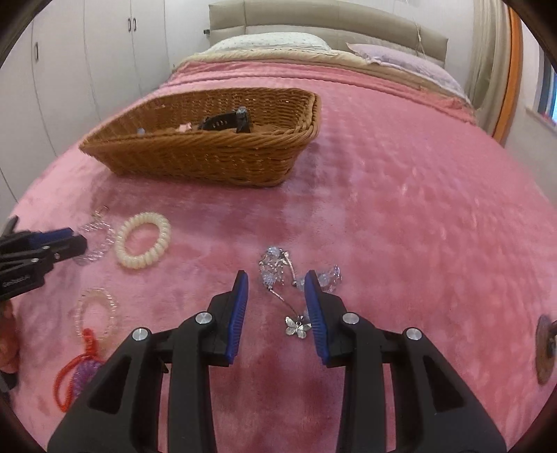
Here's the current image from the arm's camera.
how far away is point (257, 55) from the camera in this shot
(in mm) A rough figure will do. Approximately 801 mm.
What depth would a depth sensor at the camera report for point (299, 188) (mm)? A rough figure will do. 196 mm.
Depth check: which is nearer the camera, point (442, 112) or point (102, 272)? Closer: point (102, 272)
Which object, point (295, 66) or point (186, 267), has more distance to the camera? The more distant is point (295, 66).
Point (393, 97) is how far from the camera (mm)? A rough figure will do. Somewhere near 631 mm.
